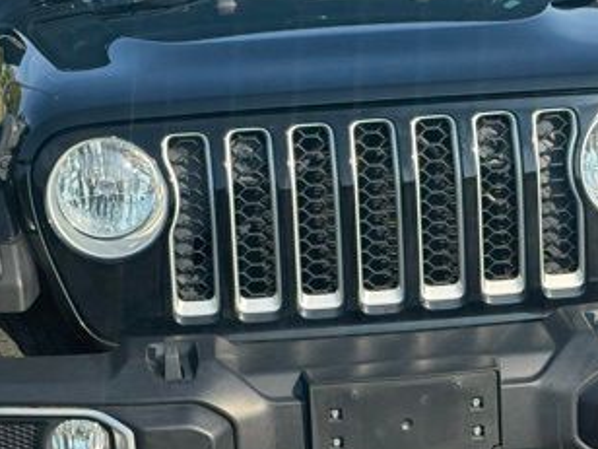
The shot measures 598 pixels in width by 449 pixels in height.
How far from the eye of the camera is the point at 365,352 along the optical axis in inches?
138

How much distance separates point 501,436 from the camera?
3.43 m

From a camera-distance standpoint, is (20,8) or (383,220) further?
(20,8)

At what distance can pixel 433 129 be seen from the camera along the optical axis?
3.59m

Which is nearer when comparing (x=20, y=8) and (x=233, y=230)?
(x=233, y=230)

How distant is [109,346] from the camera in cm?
373

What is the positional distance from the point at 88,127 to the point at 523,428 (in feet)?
3.50

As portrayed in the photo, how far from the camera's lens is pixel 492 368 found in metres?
3.42

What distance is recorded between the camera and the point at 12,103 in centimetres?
402

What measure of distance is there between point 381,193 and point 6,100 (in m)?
1.06

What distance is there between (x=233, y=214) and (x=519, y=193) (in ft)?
1.94

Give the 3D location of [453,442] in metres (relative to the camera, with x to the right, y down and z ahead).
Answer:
(0.30, 0.43, 3.42)

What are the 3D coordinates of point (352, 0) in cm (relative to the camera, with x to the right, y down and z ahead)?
(13, -55, 429)

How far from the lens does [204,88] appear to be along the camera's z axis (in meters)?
3.61

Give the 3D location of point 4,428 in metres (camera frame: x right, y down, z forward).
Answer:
(-0.59, 0.41, 3.50)

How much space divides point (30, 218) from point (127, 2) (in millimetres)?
1012

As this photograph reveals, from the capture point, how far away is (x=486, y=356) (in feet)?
11.3

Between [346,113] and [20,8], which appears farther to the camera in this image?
[20,8]

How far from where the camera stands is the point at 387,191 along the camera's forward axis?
359 cm

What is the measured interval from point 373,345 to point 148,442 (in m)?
0.49

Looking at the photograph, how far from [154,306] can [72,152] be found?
36cm
